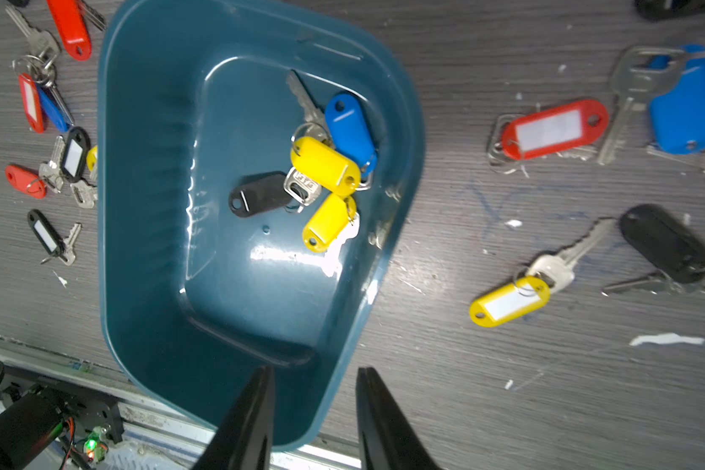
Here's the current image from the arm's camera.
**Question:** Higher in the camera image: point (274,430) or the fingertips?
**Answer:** In the camera image, the fingertips appear higher than point (274,430).

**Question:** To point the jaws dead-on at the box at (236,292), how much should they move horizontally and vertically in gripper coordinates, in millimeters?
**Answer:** To center the box at (236,292) on the tool axis, the gripper moves 74 millimeters left and 70 millimeters down.

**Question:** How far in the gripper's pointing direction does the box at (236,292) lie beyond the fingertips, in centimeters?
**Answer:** Something like 12.5 centimeters.

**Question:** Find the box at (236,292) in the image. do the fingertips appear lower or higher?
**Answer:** The fingertips are lower in the image.

